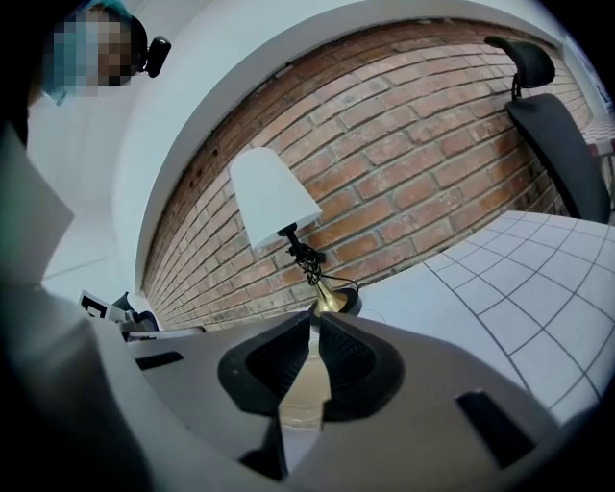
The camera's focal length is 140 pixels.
Q1. From where this photo was taken, how far away is the lamp at (272, 198)?
a) 415 millimeters
b) 738 millimeters
c) 233 millimeters
d) 131 millimeters
A1. c

Q2. How far are the surface at (437, 242) and the lamp at (272, 198) from each other?
a) 204 millimeters
b) 396 millimeters
A2. b

Q3. i need the depth for the surface at (297, 182)
a) 516 millimeters
b) 260 millimeters
A3. b

Q4. depth from camera for the surface at (279, 253)
a) 865 millimeters
b) 1218 millimeters
c) 615 millimeters
d) 436 millimeters
A4. d

Q5. At what distance from the camera does the surface at (273, 256) appear?
a) 447 millimeters
b) 1269 millimeters
c) 753 millimeters
A5. a

Q6. How far does the surface at (437, 242) lie from the point of view of this shot?
a) 770 millimeters
b) 186 millimeters
c) 299 millimeters
d) 480 millimeters
A6. c

